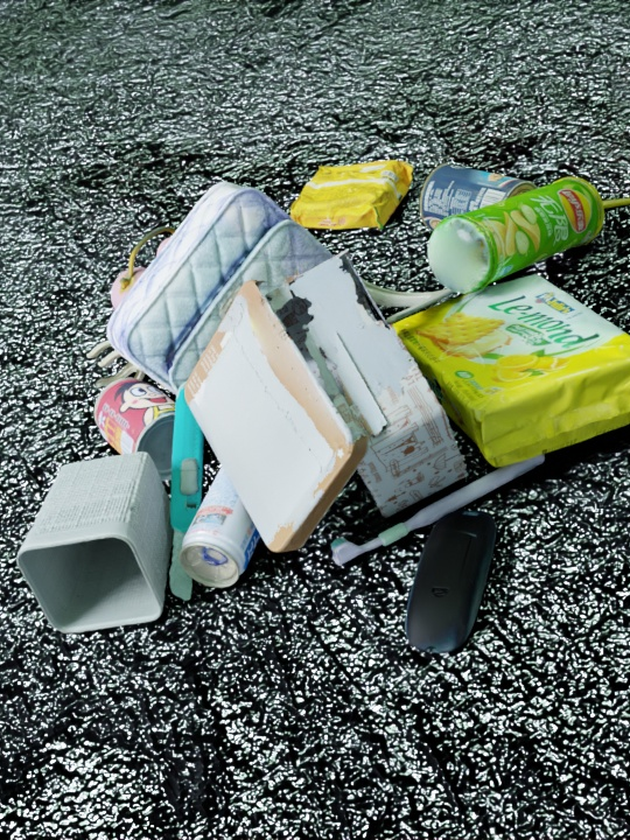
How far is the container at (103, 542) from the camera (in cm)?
84.0
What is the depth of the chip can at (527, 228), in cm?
102.2
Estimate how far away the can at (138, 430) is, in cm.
96.1
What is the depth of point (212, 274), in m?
0.93
